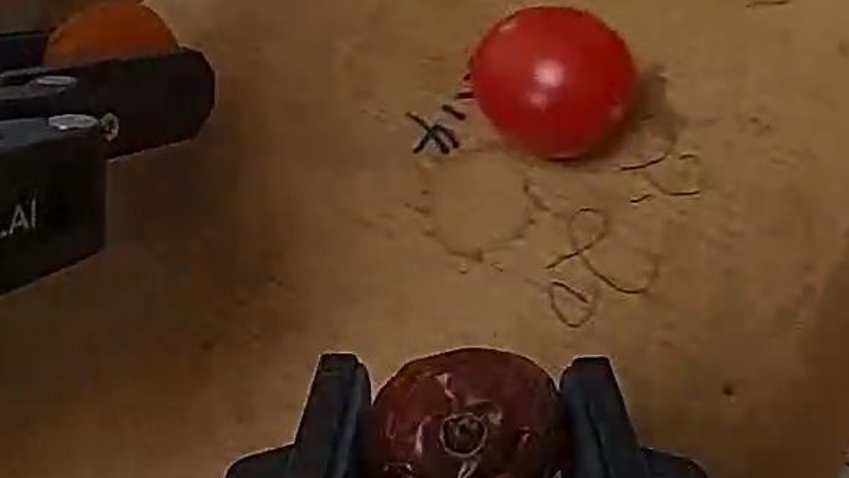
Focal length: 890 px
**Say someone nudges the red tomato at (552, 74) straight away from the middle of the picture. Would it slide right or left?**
Right.

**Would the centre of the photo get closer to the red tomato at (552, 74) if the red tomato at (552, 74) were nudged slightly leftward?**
Yes.

